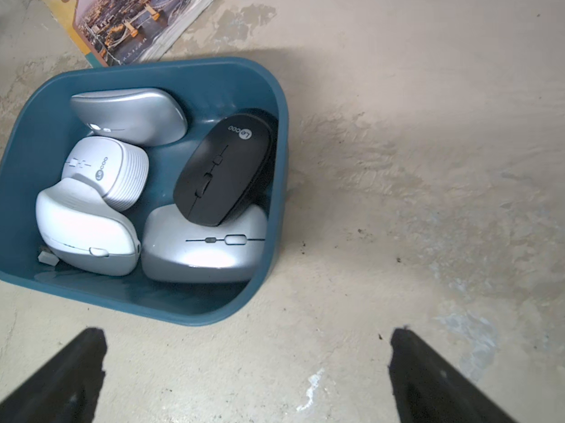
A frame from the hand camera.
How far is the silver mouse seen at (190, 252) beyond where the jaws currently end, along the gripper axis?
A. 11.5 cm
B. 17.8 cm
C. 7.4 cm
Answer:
A.
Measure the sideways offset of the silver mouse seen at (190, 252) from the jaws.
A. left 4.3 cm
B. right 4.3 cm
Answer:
A.
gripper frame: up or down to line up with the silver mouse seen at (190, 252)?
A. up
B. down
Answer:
B.
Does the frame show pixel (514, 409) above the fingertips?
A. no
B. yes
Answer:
A.
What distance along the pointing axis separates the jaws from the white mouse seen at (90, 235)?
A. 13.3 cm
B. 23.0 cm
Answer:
A.
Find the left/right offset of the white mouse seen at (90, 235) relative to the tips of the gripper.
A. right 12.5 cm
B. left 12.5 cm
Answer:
B.
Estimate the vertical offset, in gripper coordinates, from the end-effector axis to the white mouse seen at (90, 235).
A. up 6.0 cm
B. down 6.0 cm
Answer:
B.
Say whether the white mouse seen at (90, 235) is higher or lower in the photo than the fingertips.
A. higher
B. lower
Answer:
A.
